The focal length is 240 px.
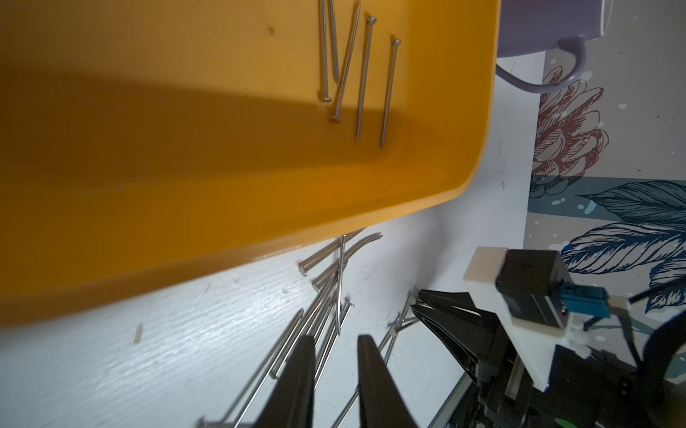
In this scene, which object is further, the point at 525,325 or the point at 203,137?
the point at 525,325

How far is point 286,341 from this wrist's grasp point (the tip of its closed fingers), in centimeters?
7.2

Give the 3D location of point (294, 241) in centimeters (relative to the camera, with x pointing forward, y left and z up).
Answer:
(7.1, 1.3, -0.9)

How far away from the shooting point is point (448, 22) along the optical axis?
0.161m

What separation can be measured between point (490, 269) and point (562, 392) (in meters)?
0.104

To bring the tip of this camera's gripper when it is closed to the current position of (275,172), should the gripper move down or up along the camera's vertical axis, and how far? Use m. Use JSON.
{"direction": "up", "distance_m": 0.069}

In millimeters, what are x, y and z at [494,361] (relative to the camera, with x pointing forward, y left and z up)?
(184, -119, -110)

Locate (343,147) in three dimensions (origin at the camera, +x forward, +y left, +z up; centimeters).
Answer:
(16.1, -0.3, 3.9)

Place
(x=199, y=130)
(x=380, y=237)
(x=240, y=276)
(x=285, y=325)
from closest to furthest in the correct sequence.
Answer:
1. (x=199, y=130)
2. (x=240, y=276)
3. (x=285, y=325)
4. (x=380, y=237)

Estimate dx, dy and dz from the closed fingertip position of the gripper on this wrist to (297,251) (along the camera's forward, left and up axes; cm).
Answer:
(5.5, 2.6, 2.6)

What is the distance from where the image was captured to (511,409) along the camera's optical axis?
0.558 ft

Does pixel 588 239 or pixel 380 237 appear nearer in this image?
pixel 380 237

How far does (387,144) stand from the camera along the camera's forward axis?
0.189 meters

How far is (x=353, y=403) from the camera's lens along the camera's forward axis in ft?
0.686

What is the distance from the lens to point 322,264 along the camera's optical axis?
16.5cm

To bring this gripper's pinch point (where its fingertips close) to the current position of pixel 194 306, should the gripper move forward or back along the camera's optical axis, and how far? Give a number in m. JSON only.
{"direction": "forward", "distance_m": 0.020}

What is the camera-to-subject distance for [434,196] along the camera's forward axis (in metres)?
0.120

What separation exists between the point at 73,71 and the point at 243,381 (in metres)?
0.151

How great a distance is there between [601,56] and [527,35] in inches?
18.02

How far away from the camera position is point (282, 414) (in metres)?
0.060

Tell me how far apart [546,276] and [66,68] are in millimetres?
229

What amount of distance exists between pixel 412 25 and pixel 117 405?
264 mm

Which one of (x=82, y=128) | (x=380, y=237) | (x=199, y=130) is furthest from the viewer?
(x=380, y=237)

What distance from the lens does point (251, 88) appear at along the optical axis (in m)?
0.117

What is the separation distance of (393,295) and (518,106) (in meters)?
0.388

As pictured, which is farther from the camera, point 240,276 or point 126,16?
point 240,276

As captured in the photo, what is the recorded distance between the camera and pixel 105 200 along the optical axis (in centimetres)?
8.7
